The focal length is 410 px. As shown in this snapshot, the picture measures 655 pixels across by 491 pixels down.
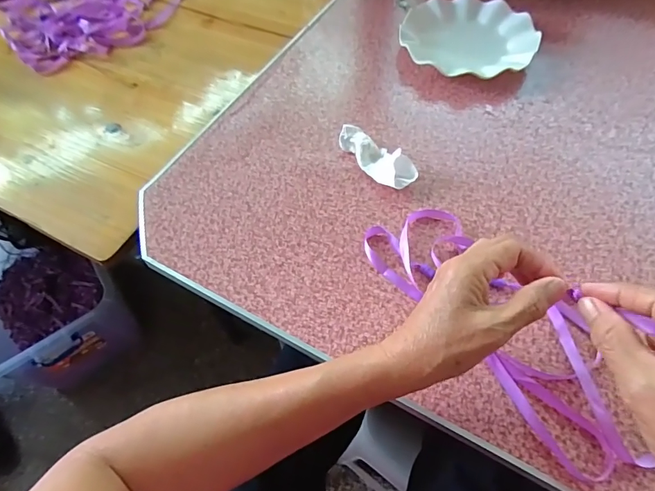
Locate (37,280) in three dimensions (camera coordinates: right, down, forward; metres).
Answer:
(-0.744, 0.090, 1.035)

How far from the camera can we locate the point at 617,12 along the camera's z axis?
0.647m

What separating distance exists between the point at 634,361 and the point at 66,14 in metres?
0.857

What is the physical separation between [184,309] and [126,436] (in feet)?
2.742

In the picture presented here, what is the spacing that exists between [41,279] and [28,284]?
32 millimetres

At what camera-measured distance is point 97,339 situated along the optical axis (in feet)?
3.243

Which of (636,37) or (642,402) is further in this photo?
(636,37)

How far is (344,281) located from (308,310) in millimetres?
46

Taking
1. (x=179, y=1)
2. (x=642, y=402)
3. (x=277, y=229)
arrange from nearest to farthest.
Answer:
(x=642, y=402) → (x=277, y=229) → (x=179, y=1)

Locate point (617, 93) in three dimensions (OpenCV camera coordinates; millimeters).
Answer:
(368, -193, 544)

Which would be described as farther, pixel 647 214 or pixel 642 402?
pixel 647 214

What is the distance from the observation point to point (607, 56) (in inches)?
23.04

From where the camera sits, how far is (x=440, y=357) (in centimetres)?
26.9

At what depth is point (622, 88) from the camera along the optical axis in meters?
0.548

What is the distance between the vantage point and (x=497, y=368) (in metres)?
0.355

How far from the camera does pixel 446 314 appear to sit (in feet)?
0.906

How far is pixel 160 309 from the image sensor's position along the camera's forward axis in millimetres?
1065

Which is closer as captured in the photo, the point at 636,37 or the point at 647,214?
the point at 647,214

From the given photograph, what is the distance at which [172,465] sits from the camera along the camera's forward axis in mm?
267

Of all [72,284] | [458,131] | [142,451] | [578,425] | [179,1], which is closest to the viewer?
[142,451]

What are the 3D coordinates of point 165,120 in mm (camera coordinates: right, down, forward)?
(-229, -175, 584)

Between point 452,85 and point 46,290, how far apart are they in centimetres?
103.5

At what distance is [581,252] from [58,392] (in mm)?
1209
